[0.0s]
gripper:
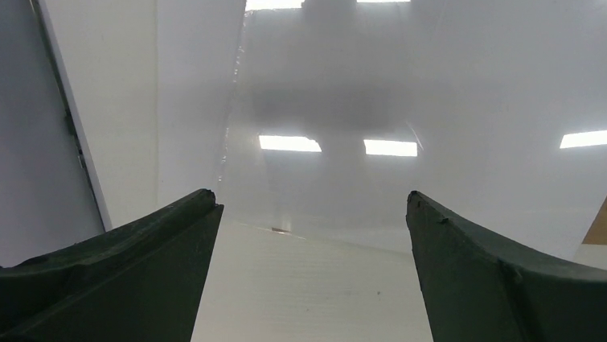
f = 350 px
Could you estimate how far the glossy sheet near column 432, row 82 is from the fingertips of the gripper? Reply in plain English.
approx 0.11 m
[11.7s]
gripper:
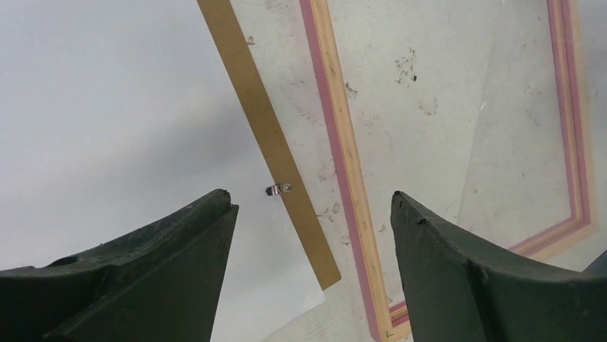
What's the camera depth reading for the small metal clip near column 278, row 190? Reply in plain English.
Depth: 0.29 m.
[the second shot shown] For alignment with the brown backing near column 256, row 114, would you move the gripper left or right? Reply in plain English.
Pretty sure it's left.
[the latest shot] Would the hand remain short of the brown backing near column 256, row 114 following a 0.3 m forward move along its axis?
No.
